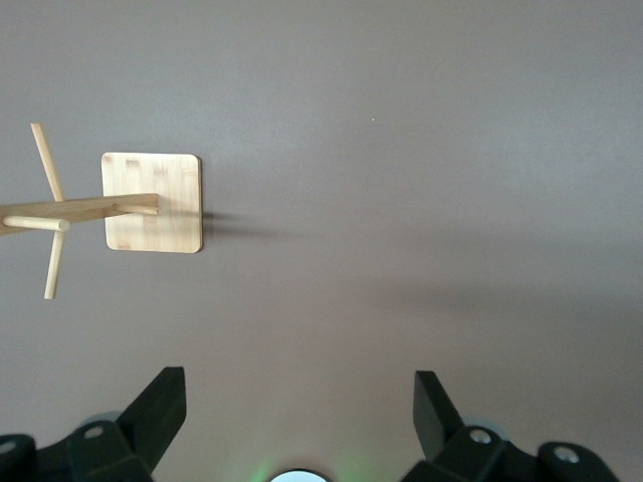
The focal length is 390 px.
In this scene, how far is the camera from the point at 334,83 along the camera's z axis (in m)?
0.600

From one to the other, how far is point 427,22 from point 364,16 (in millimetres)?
95

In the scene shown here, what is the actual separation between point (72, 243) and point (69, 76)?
27.2cm

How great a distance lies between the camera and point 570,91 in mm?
585

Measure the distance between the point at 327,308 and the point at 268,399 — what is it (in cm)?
20.1

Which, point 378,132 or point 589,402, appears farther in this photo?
point 589,402

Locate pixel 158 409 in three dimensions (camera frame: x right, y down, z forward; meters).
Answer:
(-0.055, 0.054, 0.127)

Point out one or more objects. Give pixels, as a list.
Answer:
- rack (151, 203)

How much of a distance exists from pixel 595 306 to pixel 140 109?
2.661 ft

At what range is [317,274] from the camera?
2.144ft

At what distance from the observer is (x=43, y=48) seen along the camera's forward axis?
61.2 centimetres

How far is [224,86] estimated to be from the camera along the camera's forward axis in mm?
609

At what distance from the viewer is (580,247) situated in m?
0.624

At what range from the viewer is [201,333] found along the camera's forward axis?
2.238 feet

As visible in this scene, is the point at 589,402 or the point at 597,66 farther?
the point at 589,402

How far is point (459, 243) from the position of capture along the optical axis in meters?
0.633

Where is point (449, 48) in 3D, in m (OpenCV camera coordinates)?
(0.189, -0.297, 0.583)
